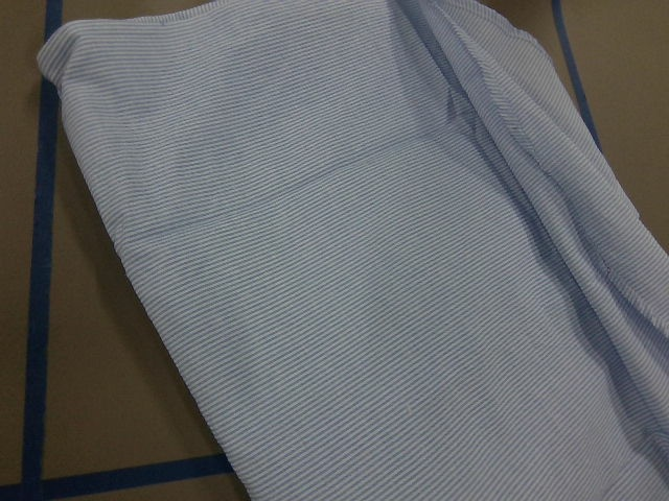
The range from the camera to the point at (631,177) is 39 centimeters.
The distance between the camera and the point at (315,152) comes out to 30 centimeters.
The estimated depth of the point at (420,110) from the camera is 34 centimeters.
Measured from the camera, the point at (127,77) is 27 centimeters away.
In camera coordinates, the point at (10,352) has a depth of 25 centimeters.
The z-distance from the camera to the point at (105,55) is 27 centimeters.
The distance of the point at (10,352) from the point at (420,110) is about 29 centimeters.
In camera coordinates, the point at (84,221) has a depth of 27 centimeters.
